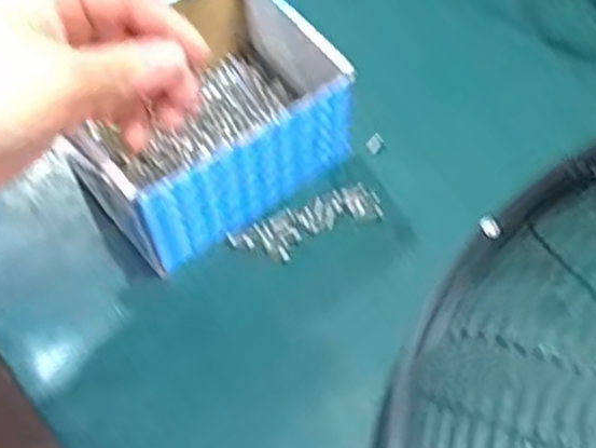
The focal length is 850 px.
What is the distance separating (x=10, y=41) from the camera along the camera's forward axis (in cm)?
34.3

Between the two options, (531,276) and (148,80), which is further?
(531,276)

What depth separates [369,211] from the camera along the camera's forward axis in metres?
0.457

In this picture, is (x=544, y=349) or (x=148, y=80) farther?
(x=544, y=349)

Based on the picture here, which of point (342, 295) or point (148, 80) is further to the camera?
point (342, 295)

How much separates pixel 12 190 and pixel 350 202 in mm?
183

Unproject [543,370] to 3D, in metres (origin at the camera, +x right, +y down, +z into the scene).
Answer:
(0.120, 0.072, 0.410)

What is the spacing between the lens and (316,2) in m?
0.728

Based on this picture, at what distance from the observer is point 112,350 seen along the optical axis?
43.2cm

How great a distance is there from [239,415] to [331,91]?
6.40 inches

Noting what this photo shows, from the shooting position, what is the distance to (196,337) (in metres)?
0.430

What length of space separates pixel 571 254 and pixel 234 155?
0.178m

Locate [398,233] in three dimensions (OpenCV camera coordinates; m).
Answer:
(0.054, 0.005, 0.453)

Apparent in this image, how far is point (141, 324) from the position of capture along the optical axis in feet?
1.437

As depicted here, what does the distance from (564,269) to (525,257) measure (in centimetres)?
2.0

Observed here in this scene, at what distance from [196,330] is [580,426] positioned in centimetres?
19.3

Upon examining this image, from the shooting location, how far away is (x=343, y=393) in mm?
408

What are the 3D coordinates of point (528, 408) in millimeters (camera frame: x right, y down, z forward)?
(111, 88, 404)

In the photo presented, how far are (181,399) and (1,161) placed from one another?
142 millimetres

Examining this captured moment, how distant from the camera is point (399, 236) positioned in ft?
1.483

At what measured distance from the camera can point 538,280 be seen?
0.425m
